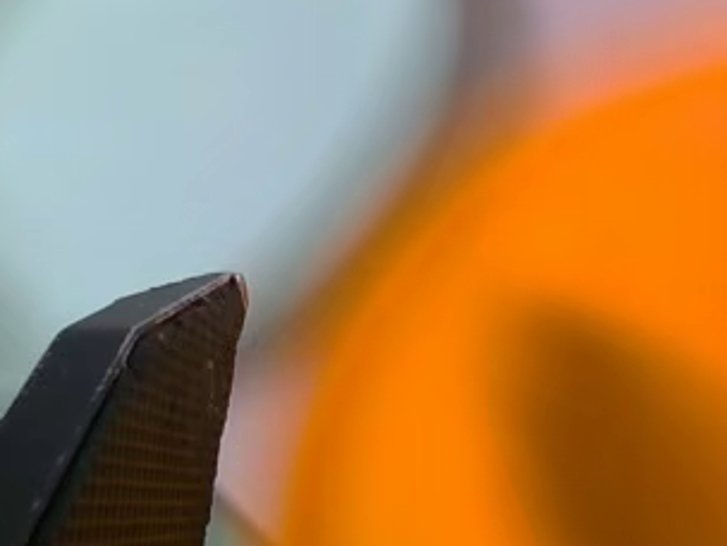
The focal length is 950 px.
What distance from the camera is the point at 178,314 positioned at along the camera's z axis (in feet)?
0.282

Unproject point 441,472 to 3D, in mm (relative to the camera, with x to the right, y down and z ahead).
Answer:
(15, 37, 176)

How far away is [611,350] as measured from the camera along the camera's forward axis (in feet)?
0.554

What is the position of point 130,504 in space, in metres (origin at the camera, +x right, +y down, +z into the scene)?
(-0.017, 0.017, 0.074)

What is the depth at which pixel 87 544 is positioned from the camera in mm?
67

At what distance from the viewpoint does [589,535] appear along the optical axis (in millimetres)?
159

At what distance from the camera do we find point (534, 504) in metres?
0.168

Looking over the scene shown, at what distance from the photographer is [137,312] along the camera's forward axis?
0.085 meters

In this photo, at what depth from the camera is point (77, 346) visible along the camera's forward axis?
0.077m

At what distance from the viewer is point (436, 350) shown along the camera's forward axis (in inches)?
7.28

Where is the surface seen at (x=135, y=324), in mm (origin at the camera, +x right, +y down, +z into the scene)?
(-18, 4, 80)

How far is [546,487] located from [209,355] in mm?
93

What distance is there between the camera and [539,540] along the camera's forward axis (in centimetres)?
16.5
